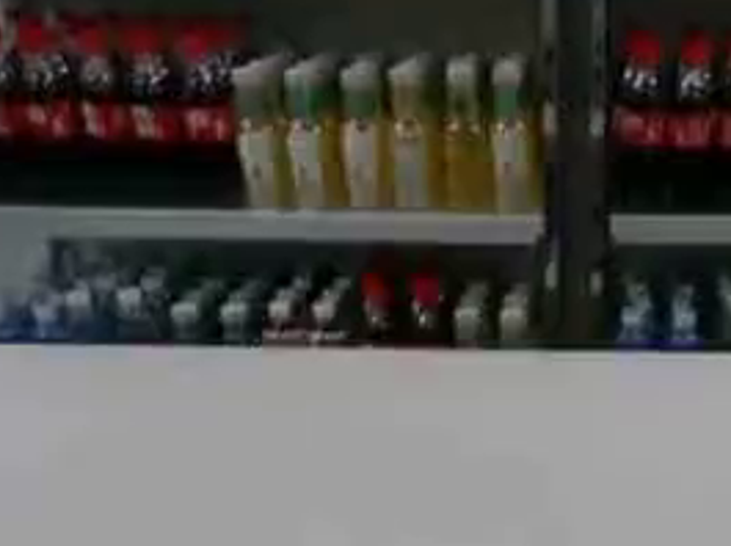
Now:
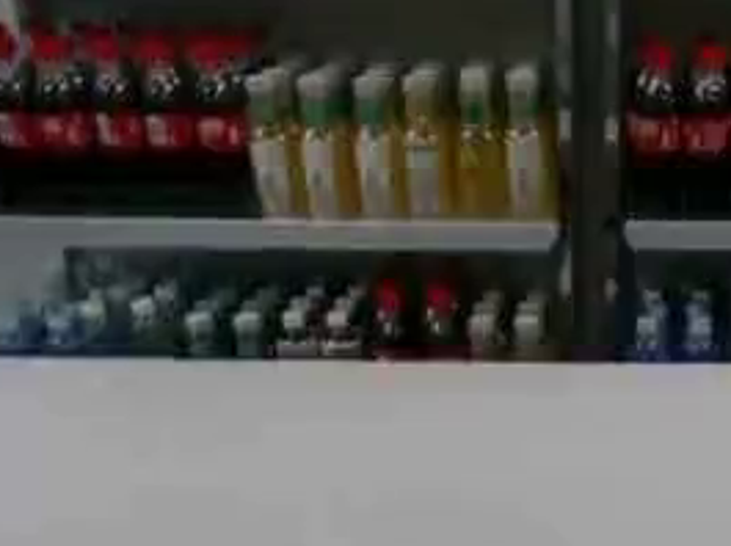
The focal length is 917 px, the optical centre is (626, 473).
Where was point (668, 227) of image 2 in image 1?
[653, 221]
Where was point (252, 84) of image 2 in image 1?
[239, 75]
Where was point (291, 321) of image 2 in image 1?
[277, 312]
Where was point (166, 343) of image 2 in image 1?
[152, 333]
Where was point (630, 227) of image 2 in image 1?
[615, 221]
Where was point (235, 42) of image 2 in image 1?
[222, 35]
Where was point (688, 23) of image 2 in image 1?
[673, 18]
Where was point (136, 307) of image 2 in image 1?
[122, 297]
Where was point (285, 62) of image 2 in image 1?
[272, 54]
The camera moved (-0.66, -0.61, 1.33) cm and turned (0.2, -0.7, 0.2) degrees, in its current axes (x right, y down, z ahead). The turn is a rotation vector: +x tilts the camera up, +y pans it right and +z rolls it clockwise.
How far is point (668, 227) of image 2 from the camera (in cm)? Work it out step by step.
Same point in image 1: (653, 221)
Lens distortion: small
Corrected for the turn = (653, 221) rotated by (-0.2, 0.7, -0.2) degrees = (663, 224)
Shift in x = 663 - 668 = -5 px, too small to triangulate
Depth ~ 130.0 cm
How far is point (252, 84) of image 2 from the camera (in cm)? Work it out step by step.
Same point in image 1: (239, 75)
Lens distortion: small
Corrected for the turn = (239, 75) rotated by (-0.2, 0.7, -0.2) degrees = (251, 82)
Shift in y = 82 - 84 = -2 px, too small to triangulate
Depth ~ 125.6 cm
